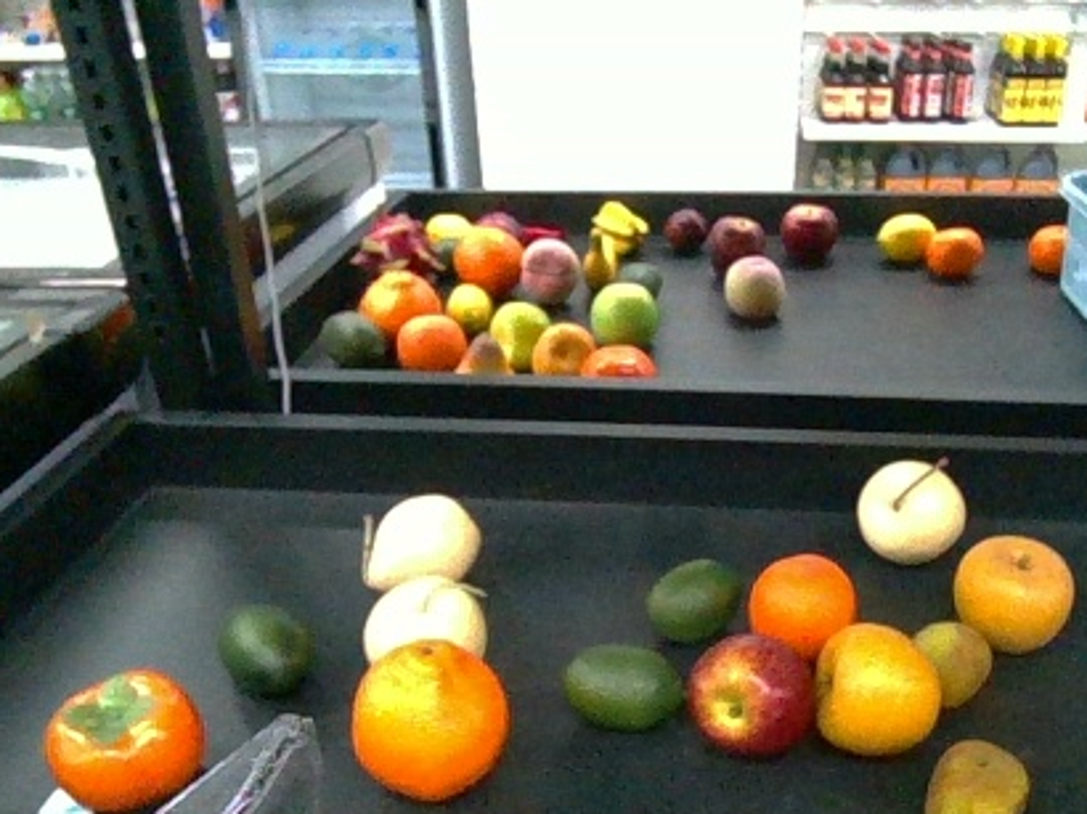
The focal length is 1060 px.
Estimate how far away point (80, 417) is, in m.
0.98
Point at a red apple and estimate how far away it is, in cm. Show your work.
Pixel: (748, 693)
Endpoints: (687, 696), (812, 696)
Size in pixels = 812 - 687 = 125 px
Real size: about 8.0 cm
Distance = focal length * real size / size in pixels = 1060 * 8.0 / 125 = 67.8 cm
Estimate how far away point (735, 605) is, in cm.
81.1
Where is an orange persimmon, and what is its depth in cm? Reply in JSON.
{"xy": [128, 733], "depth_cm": 63.1}
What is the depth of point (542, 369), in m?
1.19
